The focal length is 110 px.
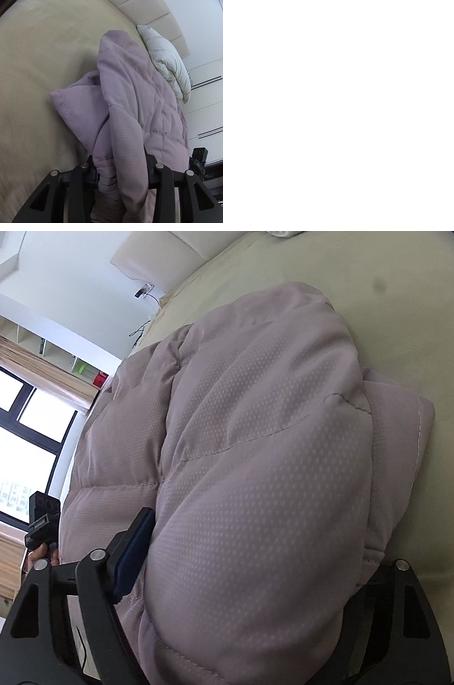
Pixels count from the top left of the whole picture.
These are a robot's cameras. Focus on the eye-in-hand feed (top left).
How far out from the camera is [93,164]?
0.264 feet

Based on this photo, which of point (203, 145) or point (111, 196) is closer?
point (111, 196)

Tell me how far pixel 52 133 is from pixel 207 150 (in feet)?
6.58

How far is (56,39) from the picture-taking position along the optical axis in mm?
138

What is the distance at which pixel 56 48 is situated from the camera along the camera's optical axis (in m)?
0.13

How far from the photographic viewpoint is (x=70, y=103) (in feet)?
0.31

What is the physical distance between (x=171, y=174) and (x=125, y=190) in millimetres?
36

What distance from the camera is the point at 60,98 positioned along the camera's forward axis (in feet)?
0.31

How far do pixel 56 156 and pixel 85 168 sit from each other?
0.04 m

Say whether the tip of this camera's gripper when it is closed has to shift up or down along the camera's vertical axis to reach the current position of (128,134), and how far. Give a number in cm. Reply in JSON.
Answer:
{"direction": "up", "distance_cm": 2.7}

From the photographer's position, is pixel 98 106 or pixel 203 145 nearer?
pixel 98 106

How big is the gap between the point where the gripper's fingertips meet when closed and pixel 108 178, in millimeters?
61

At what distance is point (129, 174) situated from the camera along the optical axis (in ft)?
0.20

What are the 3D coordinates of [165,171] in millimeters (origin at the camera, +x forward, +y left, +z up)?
(61, -39, -44)

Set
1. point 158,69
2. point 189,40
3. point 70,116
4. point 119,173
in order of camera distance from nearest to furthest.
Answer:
1. point 119,173
2. point 70,116
3. point 158,69
4. point 189,40

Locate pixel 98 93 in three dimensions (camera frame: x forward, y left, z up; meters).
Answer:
(0.104, 0.013, 0.018)

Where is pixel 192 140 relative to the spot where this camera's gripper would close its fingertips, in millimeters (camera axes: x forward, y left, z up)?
(1249, -1384, -453)

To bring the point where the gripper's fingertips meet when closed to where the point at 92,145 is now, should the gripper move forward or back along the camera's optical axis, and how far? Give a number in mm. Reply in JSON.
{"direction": "back", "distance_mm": 42}

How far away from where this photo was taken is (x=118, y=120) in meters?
0.08

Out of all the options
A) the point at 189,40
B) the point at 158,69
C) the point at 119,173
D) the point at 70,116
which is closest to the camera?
the point at 119,173

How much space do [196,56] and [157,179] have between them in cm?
251.6

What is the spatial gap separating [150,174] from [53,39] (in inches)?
9.02

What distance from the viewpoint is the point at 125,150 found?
0.223 feet

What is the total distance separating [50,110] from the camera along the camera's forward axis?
0.10 m

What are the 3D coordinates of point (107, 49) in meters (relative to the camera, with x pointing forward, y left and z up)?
(0.116, 0.007, 0.078)

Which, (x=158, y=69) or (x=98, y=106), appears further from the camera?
(x=158, y=69)

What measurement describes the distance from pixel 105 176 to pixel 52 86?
116 millimetres
